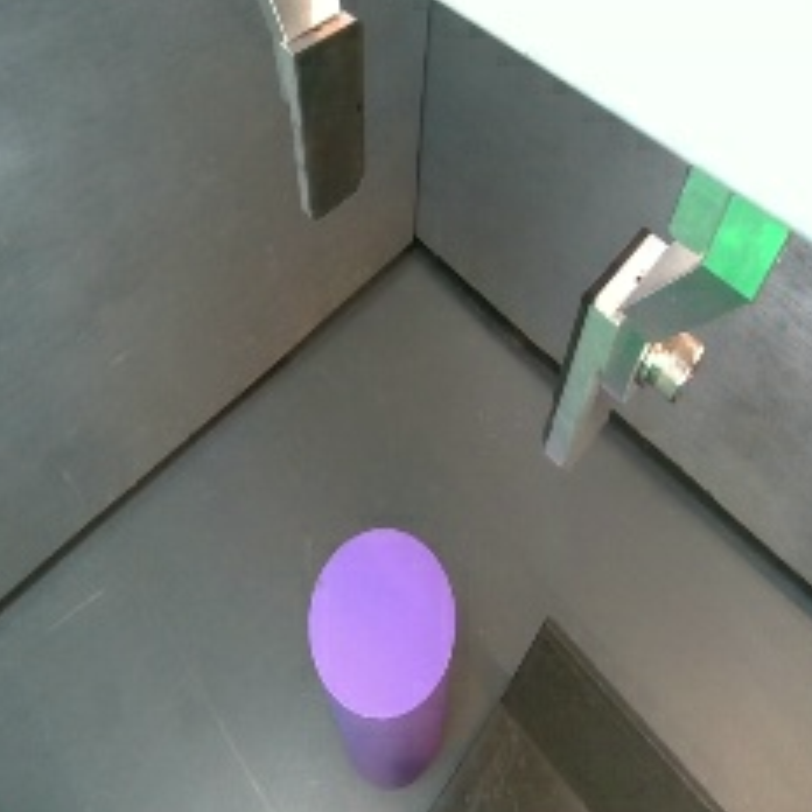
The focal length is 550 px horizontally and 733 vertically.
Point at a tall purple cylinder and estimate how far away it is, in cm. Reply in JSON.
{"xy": [383, 614], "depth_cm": 18.6}
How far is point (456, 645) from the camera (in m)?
0.28
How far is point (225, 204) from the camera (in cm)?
33.5
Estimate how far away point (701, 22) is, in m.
0.06
